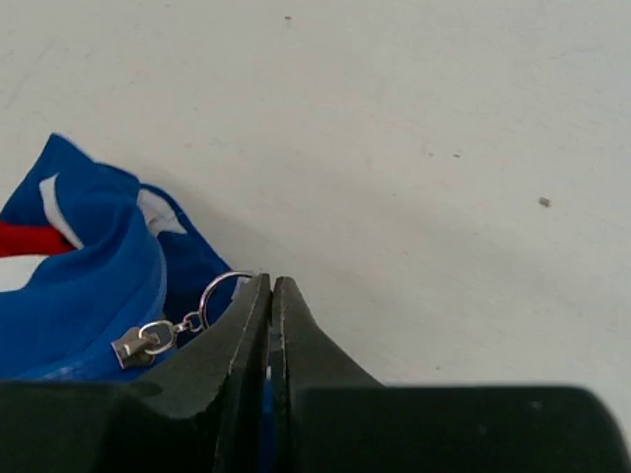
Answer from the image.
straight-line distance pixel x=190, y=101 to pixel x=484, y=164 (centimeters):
18.9
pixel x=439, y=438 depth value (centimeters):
3.3
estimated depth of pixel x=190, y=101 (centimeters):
35.3
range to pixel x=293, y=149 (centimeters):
33.6
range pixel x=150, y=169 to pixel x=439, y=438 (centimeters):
32.5
